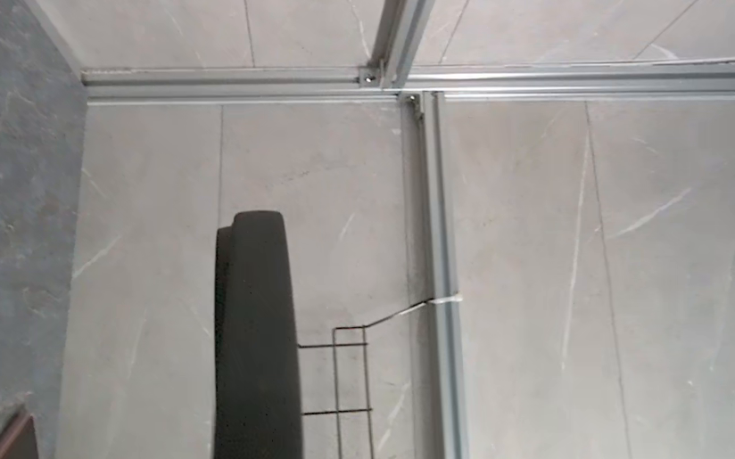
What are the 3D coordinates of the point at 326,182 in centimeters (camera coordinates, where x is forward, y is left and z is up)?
(83.0, 6.3, 6.2)

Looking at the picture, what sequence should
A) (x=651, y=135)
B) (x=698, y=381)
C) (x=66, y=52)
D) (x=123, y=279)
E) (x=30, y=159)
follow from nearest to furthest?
(x=30, y=159) < (x=66, y=52) < (x=123, y=279) < (x=698, y=381) < (x=651, y=135)

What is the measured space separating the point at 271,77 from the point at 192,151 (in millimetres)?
147

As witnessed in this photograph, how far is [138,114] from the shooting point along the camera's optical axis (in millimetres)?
821

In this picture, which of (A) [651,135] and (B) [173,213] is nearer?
(B) [173,213]

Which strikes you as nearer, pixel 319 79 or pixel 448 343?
pixel 448 343

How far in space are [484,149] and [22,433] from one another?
0.655 metres

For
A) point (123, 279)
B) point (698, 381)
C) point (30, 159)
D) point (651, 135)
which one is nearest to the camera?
point (30, 159)

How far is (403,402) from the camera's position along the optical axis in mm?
769

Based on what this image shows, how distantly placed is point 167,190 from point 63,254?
0.580ft

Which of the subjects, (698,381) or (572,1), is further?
(698,381)

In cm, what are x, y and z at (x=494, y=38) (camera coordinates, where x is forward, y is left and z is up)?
(79.3, -14.9, 22.4)

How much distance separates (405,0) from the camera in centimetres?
66.2

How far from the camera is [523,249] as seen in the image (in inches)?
32.77

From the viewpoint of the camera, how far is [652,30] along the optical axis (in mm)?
810

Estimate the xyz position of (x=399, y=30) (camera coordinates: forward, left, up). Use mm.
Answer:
(713, -29, 216)

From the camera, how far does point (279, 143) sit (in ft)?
2.744

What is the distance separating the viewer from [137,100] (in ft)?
2.654

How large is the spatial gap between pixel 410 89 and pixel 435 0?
156mm

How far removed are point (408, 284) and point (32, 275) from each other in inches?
18.19

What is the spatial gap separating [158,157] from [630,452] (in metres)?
0.694

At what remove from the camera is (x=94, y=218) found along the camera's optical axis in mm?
778

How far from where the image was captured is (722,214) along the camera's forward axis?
0.875 metres
